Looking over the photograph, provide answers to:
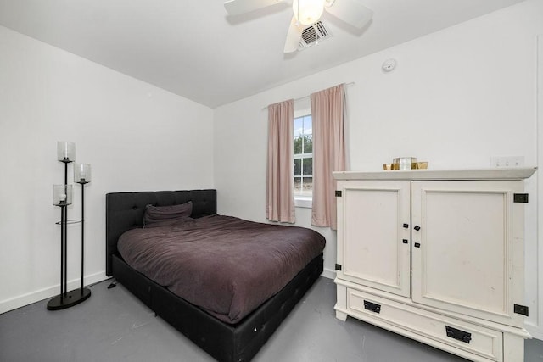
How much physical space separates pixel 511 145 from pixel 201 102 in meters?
3.76

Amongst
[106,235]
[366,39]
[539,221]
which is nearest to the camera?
[539,221]

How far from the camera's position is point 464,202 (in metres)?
1.29

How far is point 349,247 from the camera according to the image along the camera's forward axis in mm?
1688

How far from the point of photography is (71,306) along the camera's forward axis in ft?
5.95

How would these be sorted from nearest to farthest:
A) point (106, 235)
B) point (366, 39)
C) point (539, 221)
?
point (539, 221) → point (366, 39) → point (106, 235)

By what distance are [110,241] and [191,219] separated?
35.0 inches

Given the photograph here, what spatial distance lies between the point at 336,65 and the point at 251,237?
2.22 m

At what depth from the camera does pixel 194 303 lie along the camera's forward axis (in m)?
1.34

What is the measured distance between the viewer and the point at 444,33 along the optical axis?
1834 mm

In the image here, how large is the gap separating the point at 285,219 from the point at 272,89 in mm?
1901

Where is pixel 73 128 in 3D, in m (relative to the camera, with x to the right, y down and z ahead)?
(-2.12, -0.56, 2.15)

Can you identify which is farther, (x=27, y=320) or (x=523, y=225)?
(x=27, y=320)

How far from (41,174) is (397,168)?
11.1ft

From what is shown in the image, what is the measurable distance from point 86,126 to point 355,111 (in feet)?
9.93

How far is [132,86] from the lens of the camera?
263 centimetres

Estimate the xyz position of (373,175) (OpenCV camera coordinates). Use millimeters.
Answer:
(797, -40, 1567)

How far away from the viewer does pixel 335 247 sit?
2.42 meters

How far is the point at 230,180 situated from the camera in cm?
347

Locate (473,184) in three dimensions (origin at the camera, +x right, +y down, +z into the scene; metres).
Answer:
(1.26, 0.02, 1.26)

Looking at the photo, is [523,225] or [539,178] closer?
[523,225]

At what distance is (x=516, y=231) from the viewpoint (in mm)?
1149

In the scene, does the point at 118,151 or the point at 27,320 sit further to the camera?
the point at 118,151
